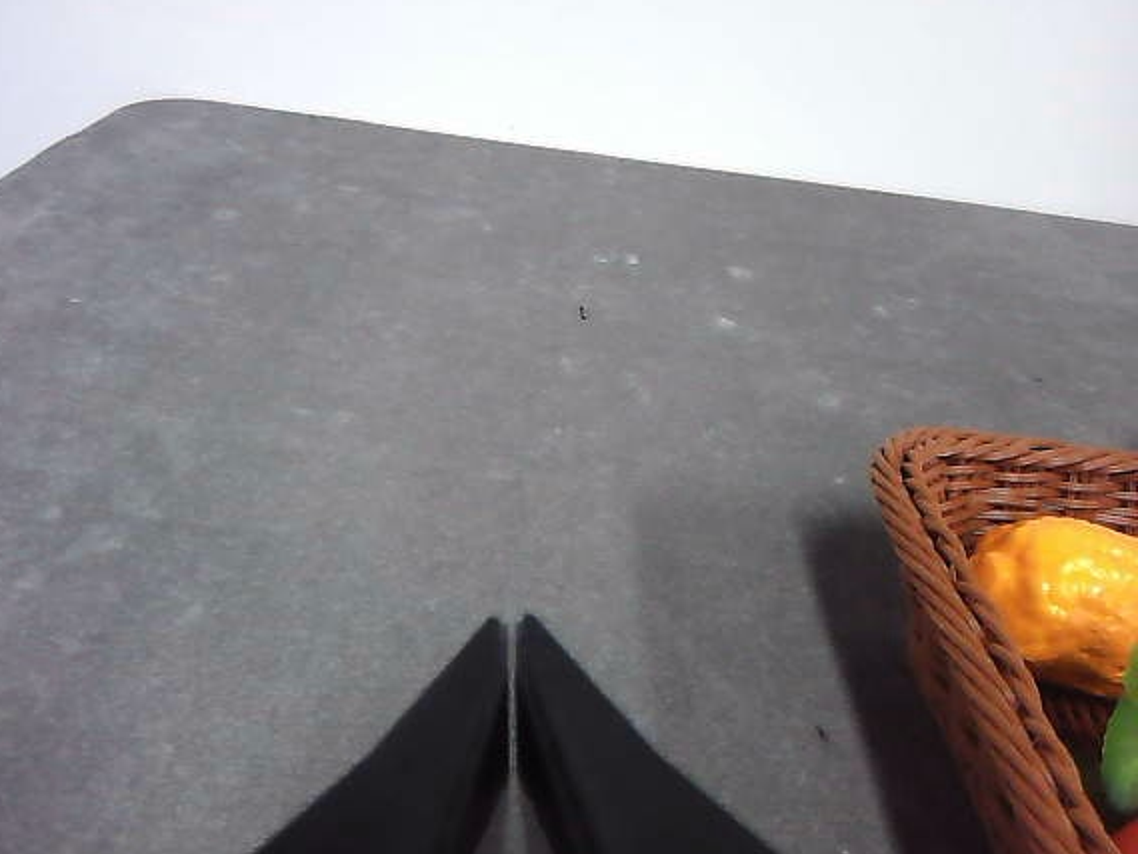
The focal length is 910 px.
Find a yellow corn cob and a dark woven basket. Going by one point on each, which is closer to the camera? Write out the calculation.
Yellow corn cob: pixel (1057, 593), depth ≈ 25.0 cm
Dark woven basket: pixel (981, 641), depth ≈ 21.3 cm
Depths: 21.3 < 25.0
Closer to the camera: dark woven basket
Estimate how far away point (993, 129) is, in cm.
69.7
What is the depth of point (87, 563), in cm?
29.1
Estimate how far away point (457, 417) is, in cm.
38.7
